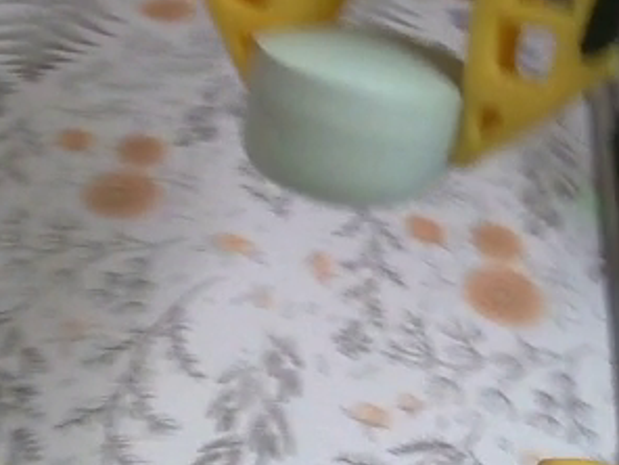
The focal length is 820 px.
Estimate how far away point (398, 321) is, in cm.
38.2
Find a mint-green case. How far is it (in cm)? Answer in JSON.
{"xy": [348, 114], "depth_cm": 14.0}
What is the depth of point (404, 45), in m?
0.162
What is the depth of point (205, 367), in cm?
35.0
